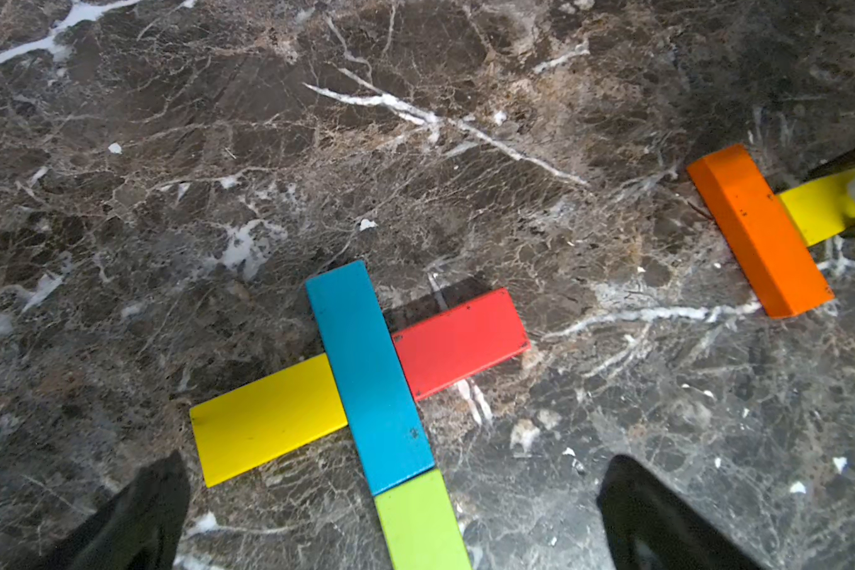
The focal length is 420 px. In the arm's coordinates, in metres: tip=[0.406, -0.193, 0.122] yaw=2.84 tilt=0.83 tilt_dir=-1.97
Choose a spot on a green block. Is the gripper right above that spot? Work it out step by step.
Green block: pixel (430, 549)
Spot straight below the gripper: (364, 441)
Gap right in the picture ≈ 0.027 m
Gap up in the picture ≈ -0.037 m
Picture right, in the arm's axes = (cos(yaw), sin(yaw)) = (cos(2.84), sin(2.84)) = (-0.955, 0.297)
Picture up, in the arm's axes = (-sin(yaw), cos(yaw)) = (-0.297, -0.955)
Move = gap right × picture right + gap up × picture up = 0.027 × (-0.955, 0.297) + (-0.037) × (-0.297, -0.955) = (-0.015, 0.043) m
Goal = tip + move = (0.406, -0.193) + (-0.015, 0.043) = (0.391, -0.150) m
Distance to move = √((-0.015)² + 0.043²) = 0.046 m
Lined up (within 0.02 m)? 0.046 ≥ 0.02, so no
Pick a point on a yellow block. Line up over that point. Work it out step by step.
Yellow block: pixel (269, 422)
Spot straight below the gripper: (364, 441)
Gap right in the picture ≈ -0.040 m
Gap up in the picture ≈ 0.007 m
Picture right, in the arm's axes = (cos(yaw), sin(yaw)) = (cos(2.84), sin(2.84)) = (-0.955, 0.297)
Picture up, in the arm's axes = (-sin(yaw), cos(yaw)) = (-0.297, -0.955)
Move = gap right × picture right + gap up × picture up = -0.040 × (-0.955, 0.297) + 0.007 × (-0.297, -0.955) = (0.036, -0.019) m
Goal = tip + move = (0.406, -0.193) + (0.036, -0.019) = (0.442, -0.212) m
Distance to move = √(0.036² + (-0.019)²) = 0.041 m
Lined up to begin with (within 0.02 m)? 0.041 ≥ 0.02, so no
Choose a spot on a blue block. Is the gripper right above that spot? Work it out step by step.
Blue block: pixel (368, 371)
Spot straight below the gripper: (364, 441)
Gap right in the picture ≈ 0.001 m
Gap up in the picture ≈ 0.027 m
Picture right, in the arm's axes = (cos(yaw), sin(yaw)) = (cos(2.84), sin(2.84)) = (-0.955, 0.297)
Picture up, in the arm's axes = (-sin(yaw), cos(yaw)) = (-0.297, -0.955)
Move = gap right × picture right + gap up × picture up = 0.001 × (-0.955, 0.297) + 0.027 × (-0.297, -0.955) = (-0.009, -0.025) m
Goal = tip + move = (0.406, -0.193) + (-0.009, -0.025) = (0.397, -0.218) m
Distance to move = √((-0.009)² + (-0.025)²) = 0.027 m
Lined up (within 0.02 m)? 0.027 ≥ 0.02, so no
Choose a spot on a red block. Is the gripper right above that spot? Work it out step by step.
Red block: pixel (458, 344)
Spot straight below the gripper: (364, 441)
Gap right in the picture ≈ 0.042 m
Gap up in the picture ≈ 0.038 m
Picture right, in the arm's axes = (cos(yaw), sin(yaw)) = (cos(2.84), sin(2.84)) = (-0.955, 0.297)
Picture up, in the arm's axes = (-sin(yaw), cos(yaw)) = (-0.297, -0.955)
Move = gap right × picture right + gap up × picture up = 0.042 × (-0.955, 0.297) + 0.038 × (-0.297, -0.955) = (-0.051, -0.024) m
Goal = tip + move = (0.406, -0.193) + (-0.051, -0.024) = (0.355, -0.217) m
Distance to move = √((-0.051)² + (-0.024)²) = 0.056 m
Lined up (within 0.02 m)? 0.056 ≥ 0.02, so no
